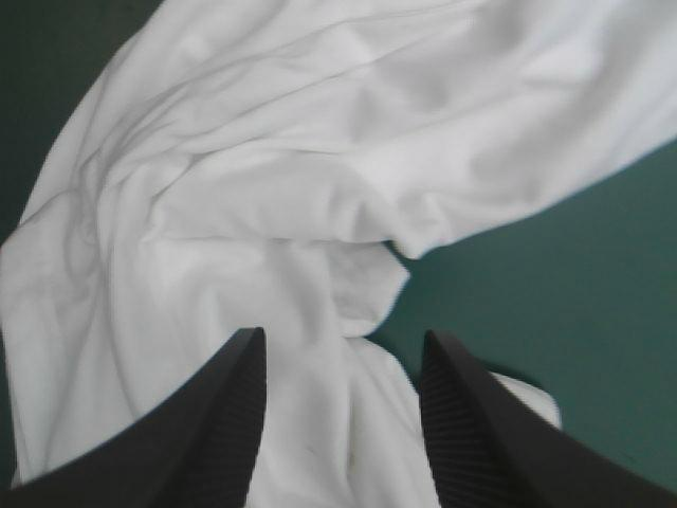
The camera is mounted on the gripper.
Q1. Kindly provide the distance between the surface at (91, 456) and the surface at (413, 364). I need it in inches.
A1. I get 7.0 inches.

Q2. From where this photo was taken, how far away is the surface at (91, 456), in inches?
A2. About 2.8 inches.

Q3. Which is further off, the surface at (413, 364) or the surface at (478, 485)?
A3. Probably the surface at (413, 364).

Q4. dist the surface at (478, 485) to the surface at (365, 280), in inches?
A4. My estimate is 5.9 inches.

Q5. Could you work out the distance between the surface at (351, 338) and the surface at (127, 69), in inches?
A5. I get 5.8 inches.

